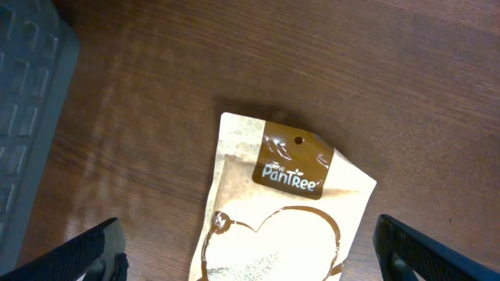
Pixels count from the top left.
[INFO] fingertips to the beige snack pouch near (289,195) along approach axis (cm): 12.8
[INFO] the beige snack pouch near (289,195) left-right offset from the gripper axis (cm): right by 3.8
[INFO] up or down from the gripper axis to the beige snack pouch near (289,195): down
